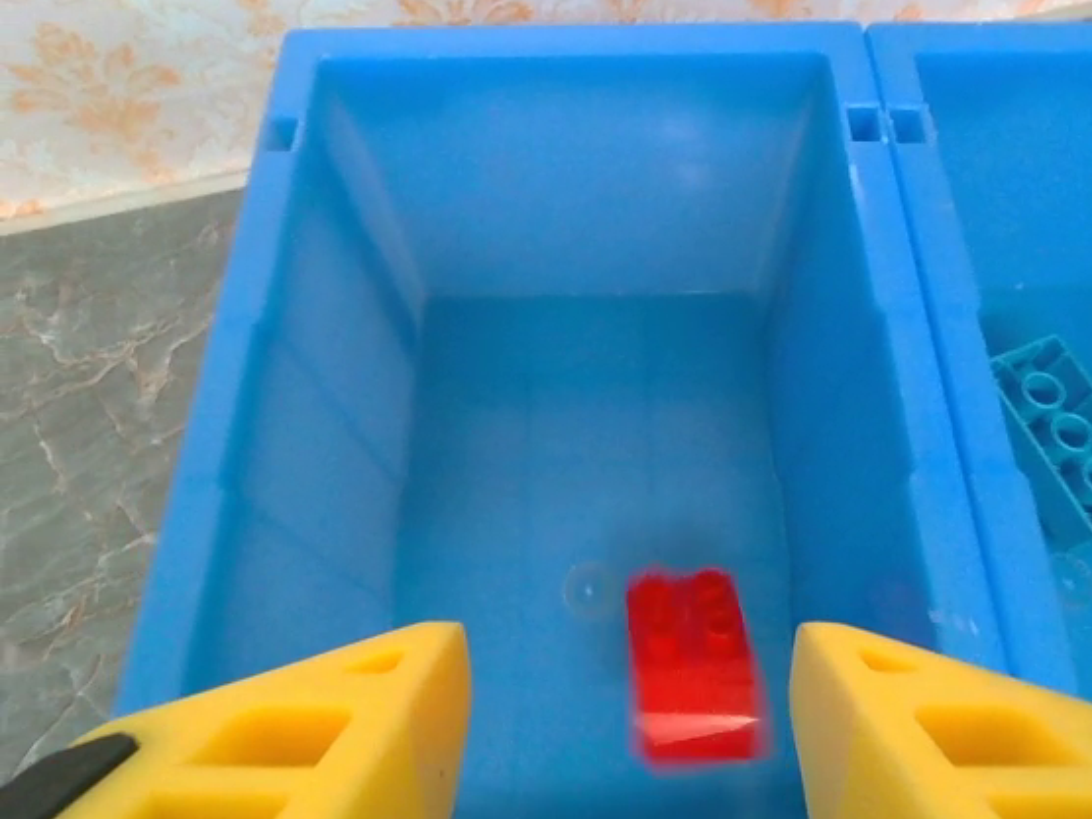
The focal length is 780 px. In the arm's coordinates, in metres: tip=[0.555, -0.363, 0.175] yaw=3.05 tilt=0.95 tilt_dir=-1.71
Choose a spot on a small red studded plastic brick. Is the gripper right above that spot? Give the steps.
Small red studded plastic brick: at (694, 666)
Going straight down, the gripper lands at: (608, 735)
Offset right in the image ≈ 0.023 m
Offset up in the image ≈ 0.015 m
Image right, in the arm's axes = (cos(yaw), sin(yaw)) = (cos(3.05), sin(3.05)) = (-0.996, 0.091)
Image up, in the arm's axes = (-sin(yaw), cos(yaw)) = (-0.091, -0.996)
Move = offset right · image right + offset up · image up = 0.023 · (-0.996, 0.091) + 0.015 · (-0.091, -0.996) = (-0.024, -0.013) m
Target = tip + move = (0.555, -0.363) + (-0.024, -0.013) = (0.531, -0.376) m
Length of the move = √((-0.024)² + (-0.013)²) = 0.027 m
Lined up (within 0.02 m)? 0.027 ≥ 0.02, so no
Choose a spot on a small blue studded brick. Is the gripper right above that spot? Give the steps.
Small blue studded brick: at (1081, 460)
Going straight down, the gripper lands at: (608, 735)
Offset right in the image ≈ 0.149 m
Offset up in the image ≈ 0.077 m
Image right, in the arm's axes = (cos(yaw), sin(yaw)) = (cos(3.05), sin(3.05)) = (-0.996, 0.091)
Image up, in the arm's axes = (-sin(yaw), cos(yaw)) = (-0.091, -0.996)
Move = offset right · image right + offset up · image up = 0.149 · (-0.996, 0.091) + 0.077 · (-0.091, -0.996) = (-0.155, -0.063) m
Target = tip + move = (0.555, -0.363) + (-0.155, -0.063) = (0.400, -0.426) m
Length of the move = √((-0.155)² + (-0.063)²) = 0.167 m
Lined up (within 0.02 m)? 0.167 ≥ 0.02, so no
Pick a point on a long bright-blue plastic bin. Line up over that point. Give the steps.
Long bright-blue plastic bin: at (570, 44)
Going straight down, the gripper lands at: (608, 735)
Offset right in the image ≈ -0.012 m
Offset up in the image ≈ 0.155 m
Image right, in the arm's axes = (cos(yaw), sin(yaw)) = (cos(3.05), sin(3.05)) = (-0.996, 0.091)
Image up, in the arm's axes = (-sin(yaw), cos(yaw)) = (-0.091, -0.996)
Move = offset right · image right + offset up · image up = -0.012 · (-0.996, 0.091) + 0.155 · (-0.091, -0.996) = (-0.002, -0.155) m
Target = tip + move = (0.555, -0.363) + (-0.002, -0.155) = (0.553, -0.518) m
Length of the move = √((-0.002)² + (-0.155)²) = 0.155 m
Lined up before moving (within 0.02 m)? 0.155 ≥ 0.02, so no
